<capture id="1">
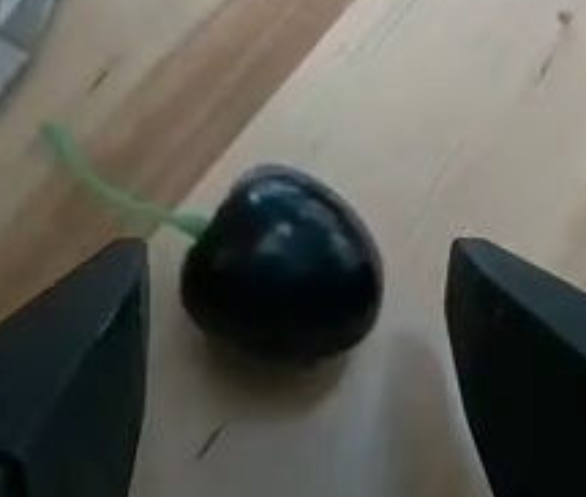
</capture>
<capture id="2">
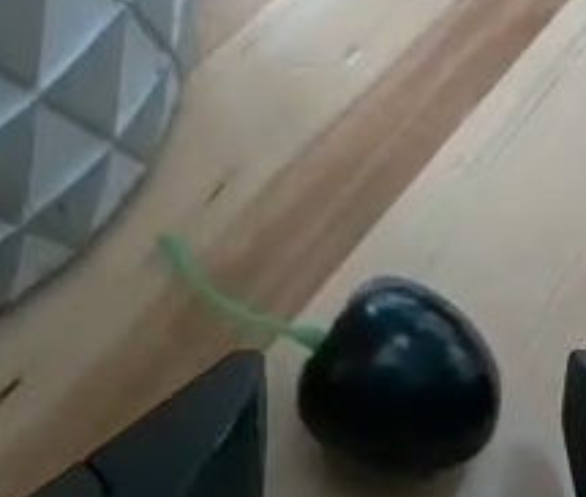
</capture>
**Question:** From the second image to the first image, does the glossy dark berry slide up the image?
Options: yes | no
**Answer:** yes

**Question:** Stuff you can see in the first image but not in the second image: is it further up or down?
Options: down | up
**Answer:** down

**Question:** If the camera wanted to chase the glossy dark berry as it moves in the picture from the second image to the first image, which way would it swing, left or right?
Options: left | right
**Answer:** left

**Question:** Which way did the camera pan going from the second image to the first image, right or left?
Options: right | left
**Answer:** right

